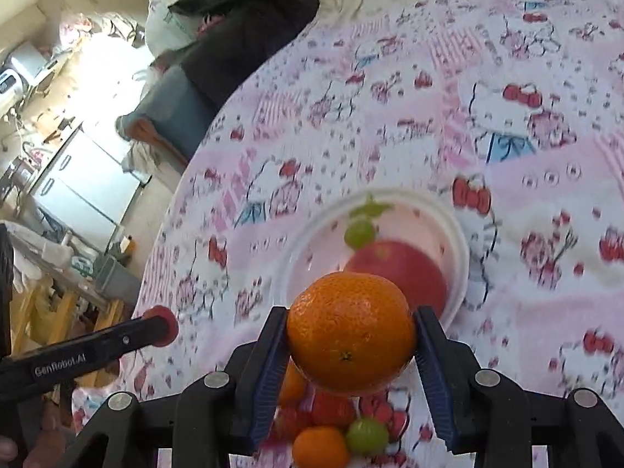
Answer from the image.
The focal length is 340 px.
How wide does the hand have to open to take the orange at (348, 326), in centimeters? I'd put it at 4.0 centimeters.
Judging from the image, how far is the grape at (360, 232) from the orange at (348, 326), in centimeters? Best guess: 24.1 centimeters.
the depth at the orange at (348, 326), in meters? Roughly 0.098 meters from the viewpoint.
